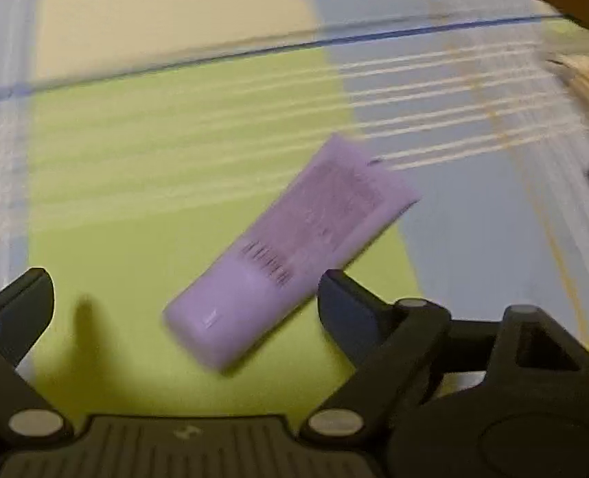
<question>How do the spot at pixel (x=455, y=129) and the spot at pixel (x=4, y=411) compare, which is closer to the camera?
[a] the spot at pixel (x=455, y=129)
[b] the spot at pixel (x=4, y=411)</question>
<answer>[b]</answer>
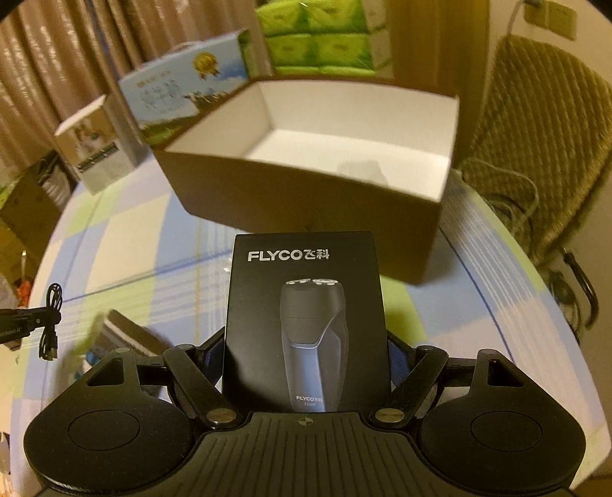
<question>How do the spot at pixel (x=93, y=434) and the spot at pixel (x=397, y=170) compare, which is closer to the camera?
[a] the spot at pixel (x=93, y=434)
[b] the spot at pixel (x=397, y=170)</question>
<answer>[a]</answer>
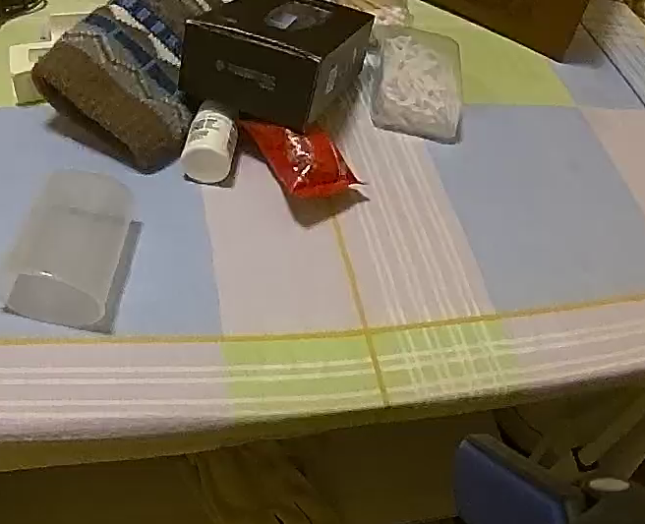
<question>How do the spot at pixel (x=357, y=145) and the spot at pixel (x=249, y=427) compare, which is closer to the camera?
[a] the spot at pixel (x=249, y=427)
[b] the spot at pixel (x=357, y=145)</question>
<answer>[a]</answer>
